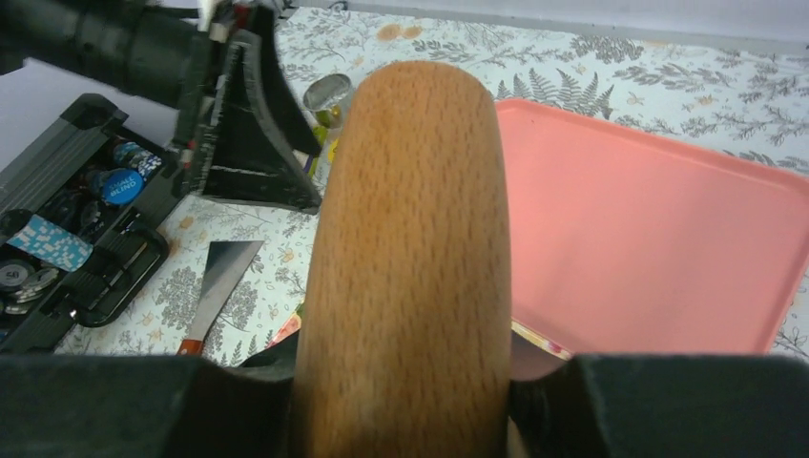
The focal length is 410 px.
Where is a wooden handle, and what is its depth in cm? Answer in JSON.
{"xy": [400, 391], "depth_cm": 5.5}
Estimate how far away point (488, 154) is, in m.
0.070
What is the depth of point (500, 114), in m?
0.467
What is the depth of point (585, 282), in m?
0.348
